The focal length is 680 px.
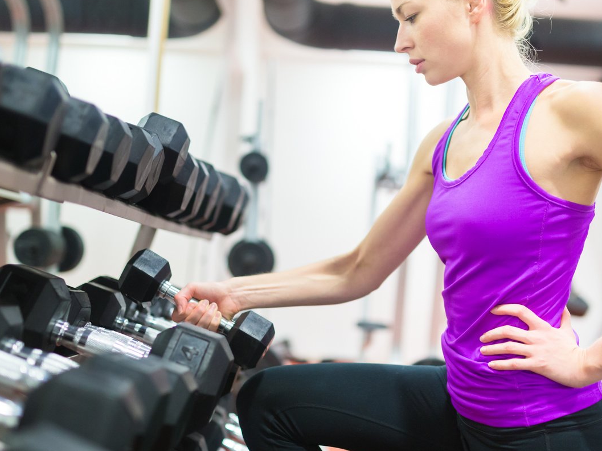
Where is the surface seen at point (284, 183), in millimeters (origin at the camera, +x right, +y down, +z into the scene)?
(-138, -359, 5771)

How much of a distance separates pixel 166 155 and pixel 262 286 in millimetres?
368

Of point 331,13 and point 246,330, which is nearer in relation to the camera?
point 246,330

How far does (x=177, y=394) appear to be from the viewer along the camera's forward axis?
70 cm

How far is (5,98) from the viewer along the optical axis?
67cm

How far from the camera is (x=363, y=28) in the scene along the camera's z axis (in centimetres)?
426

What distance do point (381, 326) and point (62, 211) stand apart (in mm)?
2454

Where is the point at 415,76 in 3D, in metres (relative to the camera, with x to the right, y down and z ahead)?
(0.83, -1.08, 4.87)

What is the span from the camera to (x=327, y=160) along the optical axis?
18.9 ft

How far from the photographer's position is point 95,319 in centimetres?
123

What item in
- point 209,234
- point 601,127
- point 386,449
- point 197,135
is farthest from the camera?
point 197,135

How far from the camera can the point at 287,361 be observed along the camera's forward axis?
175 inches

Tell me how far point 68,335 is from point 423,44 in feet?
2.46

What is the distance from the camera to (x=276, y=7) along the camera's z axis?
3.94 metres

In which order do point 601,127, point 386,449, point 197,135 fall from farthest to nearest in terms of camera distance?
point 197,135
point 386,449
point 601,127

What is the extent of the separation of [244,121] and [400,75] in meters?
1.50

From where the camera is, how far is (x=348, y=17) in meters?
4.28

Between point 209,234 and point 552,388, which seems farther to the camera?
point 209,234

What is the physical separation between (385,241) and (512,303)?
39 centimetres

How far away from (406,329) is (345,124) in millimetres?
1792

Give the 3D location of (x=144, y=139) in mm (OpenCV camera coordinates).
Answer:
(-223, -123, 979)

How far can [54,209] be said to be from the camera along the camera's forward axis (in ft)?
7.65

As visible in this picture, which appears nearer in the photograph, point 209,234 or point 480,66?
point 480,66
